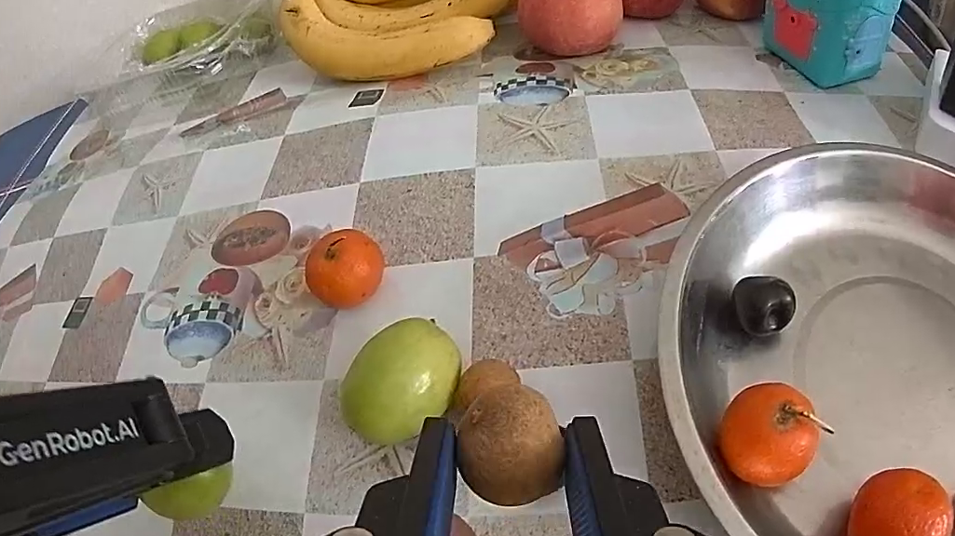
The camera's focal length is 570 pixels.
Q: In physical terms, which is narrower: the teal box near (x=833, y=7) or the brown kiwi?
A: The brown kiwi.
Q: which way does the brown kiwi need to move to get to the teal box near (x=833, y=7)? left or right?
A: Right.
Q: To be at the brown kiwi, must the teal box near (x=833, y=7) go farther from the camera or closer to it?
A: Closer.
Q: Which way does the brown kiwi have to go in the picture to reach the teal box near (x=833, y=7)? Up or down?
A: Up.
